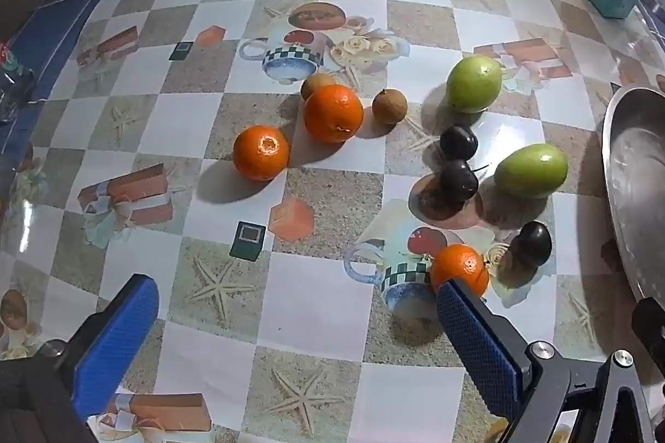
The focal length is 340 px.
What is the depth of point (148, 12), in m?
0.341
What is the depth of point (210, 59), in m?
0.292
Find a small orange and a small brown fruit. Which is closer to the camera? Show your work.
Small orange: pixel (457, 261), depth ≈ 16.5 cm
Small brown fruit: pixel (390, 103), depth ≈ 22.0 cm
Comparison: 16.5 < 22.0
Closer: small orange
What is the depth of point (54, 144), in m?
0.292
